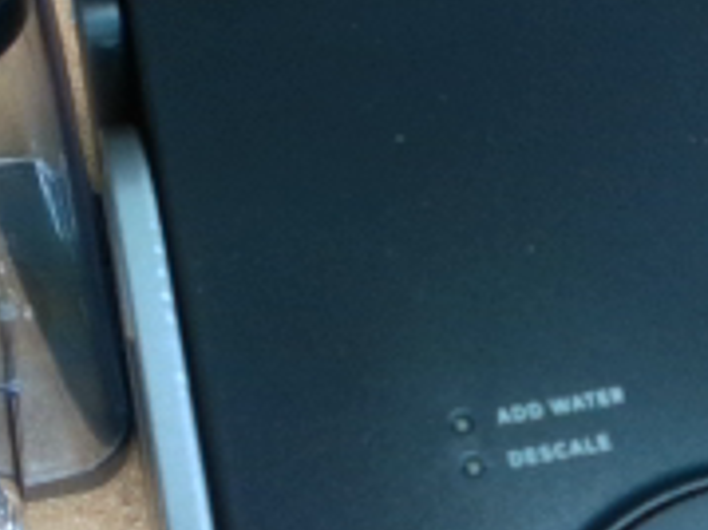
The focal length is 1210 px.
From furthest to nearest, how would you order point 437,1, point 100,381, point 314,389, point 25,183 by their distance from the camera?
point 100,381 > point 25,183 > point 437,1 > point 314,389

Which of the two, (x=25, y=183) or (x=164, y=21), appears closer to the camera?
(x=164, y=21)

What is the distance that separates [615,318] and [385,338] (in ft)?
0.09

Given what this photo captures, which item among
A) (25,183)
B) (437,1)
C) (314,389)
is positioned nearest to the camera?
(314,389)

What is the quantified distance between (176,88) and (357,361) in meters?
0.04

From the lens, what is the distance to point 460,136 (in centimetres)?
14.7

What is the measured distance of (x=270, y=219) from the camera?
14.0 cm

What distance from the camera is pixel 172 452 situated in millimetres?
129

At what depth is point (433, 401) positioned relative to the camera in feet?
0.44

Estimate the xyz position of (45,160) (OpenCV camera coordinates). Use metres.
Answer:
(-0.055, -0.019, 0.215)

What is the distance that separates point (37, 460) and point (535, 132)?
0.27m

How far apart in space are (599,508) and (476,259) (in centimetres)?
3.1

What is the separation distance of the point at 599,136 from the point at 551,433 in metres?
0.04

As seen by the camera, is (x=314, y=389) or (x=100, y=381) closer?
(x=314, y=389)

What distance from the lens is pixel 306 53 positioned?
14.9cm

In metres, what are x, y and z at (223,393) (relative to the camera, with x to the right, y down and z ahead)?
(-0.014, 0.014, 0.131)

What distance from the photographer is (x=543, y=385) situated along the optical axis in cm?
13.6

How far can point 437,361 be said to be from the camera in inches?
5.33

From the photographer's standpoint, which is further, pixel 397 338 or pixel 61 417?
pixel 61 417

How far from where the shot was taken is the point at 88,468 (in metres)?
0.41

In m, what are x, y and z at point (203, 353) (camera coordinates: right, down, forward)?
(-0.016, 0.010, 0.132)

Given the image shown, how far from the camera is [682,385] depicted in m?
0.14
